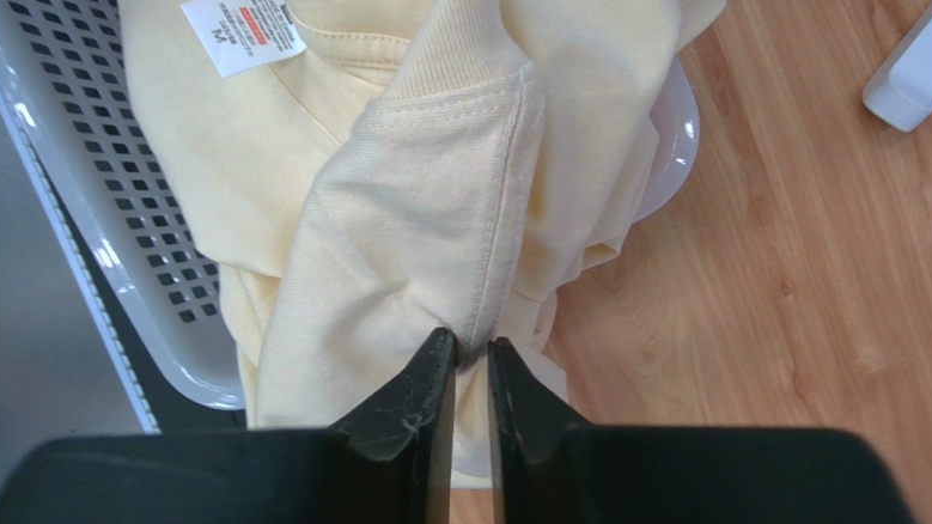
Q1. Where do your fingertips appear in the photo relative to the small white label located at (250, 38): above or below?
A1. below

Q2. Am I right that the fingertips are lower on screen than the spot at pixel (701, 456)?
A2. no

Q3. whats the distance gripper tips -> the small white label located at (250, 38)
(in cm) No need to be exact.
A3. 11

